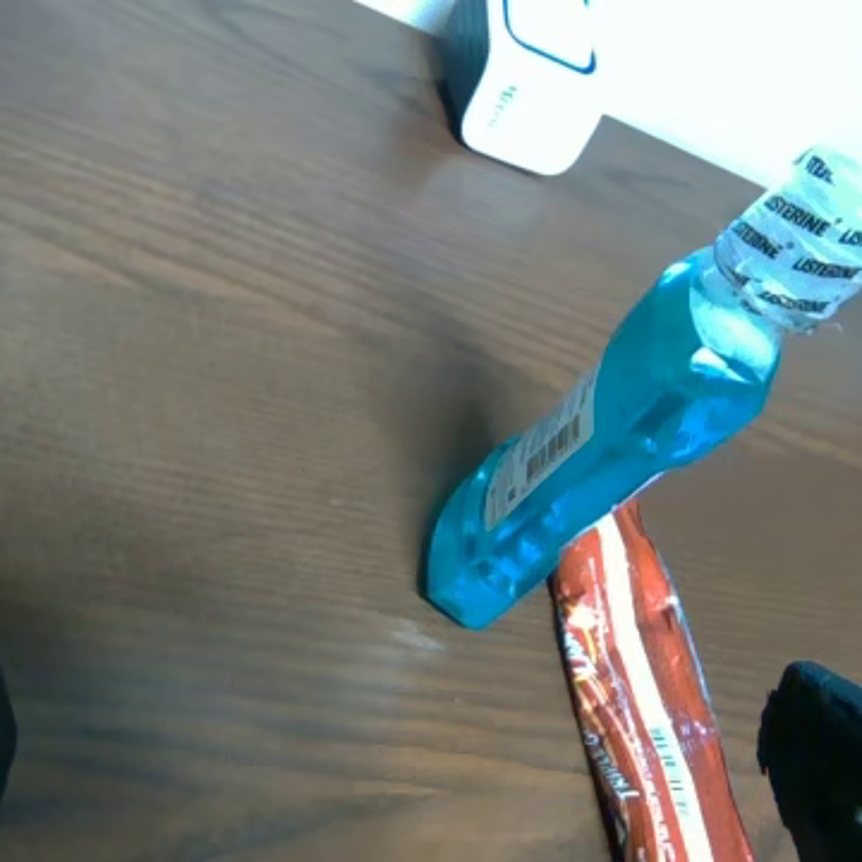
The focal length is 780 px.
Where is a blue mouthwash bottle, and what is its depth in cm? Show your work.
Pixel: (674, 391)
Opposite edges: (617, 331), (727, 437)
Size in the image = sqrt((727 - 617)^2 + (437 - 331)^2) = 153 px
Physical size ≈ 4.0 cm
Depth = focal length * physical size / size in the image = 780 * 4.0 / 153 = 20.4 cm
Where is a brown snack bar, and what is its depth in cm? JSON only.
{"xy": [630, 657], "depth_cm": 27.8}
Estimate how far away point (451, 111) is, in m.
0.517
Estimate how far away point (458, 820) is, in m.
0.230
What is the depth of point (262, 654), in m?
0.233
